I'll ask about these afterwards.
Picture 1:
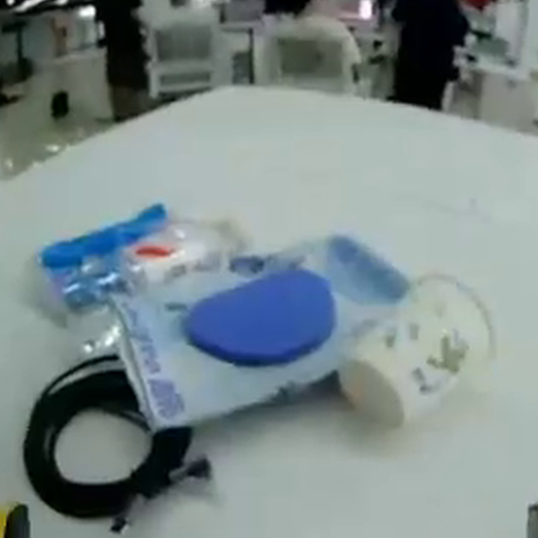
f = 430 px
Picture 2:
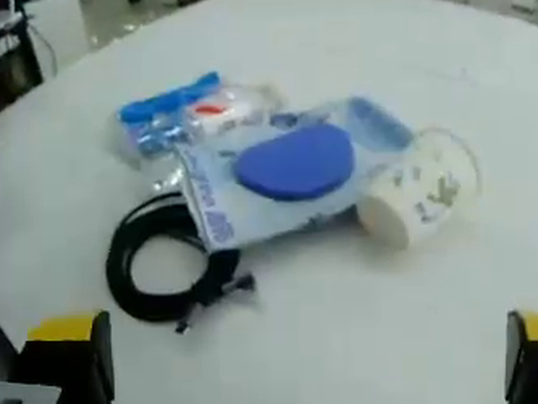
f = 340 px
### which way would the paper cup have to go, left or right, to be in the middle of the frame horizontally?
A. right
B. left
B

